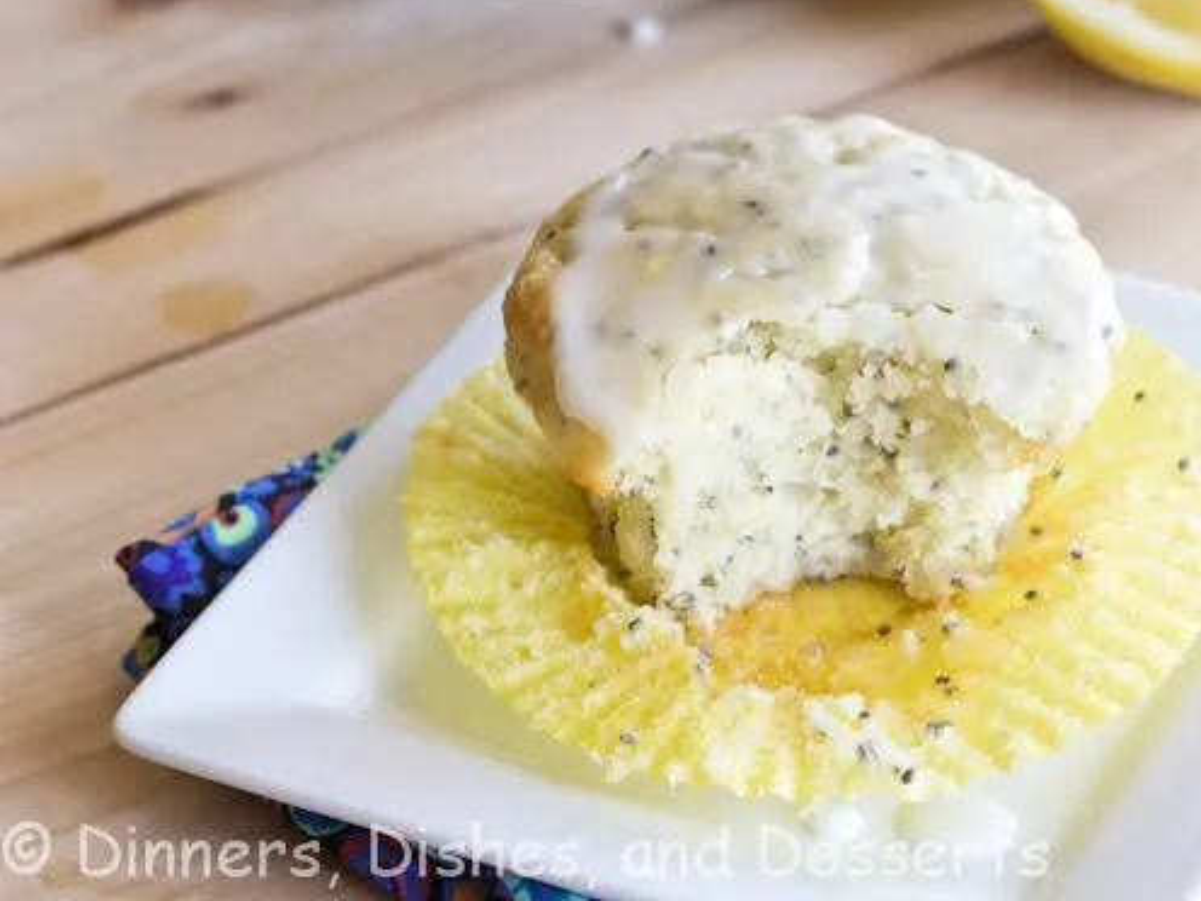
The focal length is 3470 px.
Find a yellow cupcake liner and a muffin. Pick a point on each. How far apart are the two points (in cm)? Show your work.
Yellow cupcake liner: pixel (831, 640), depth ≈ 45.7 cm
Muffin: pixel (809, 359), depth ≈ 45.0 cm
Difference across the image ≈ 3.7 cm
Depth difference = 45.7 - 45.0 = 0.7 cm
Straight-line distance = √(difference across the image² + depth difference²) = √(3.7² + 0.7²) = 3.8 cm
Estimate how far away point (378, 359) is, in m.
0.539
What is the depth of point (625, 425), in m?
0.438
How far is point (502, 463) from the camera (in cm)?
47.2
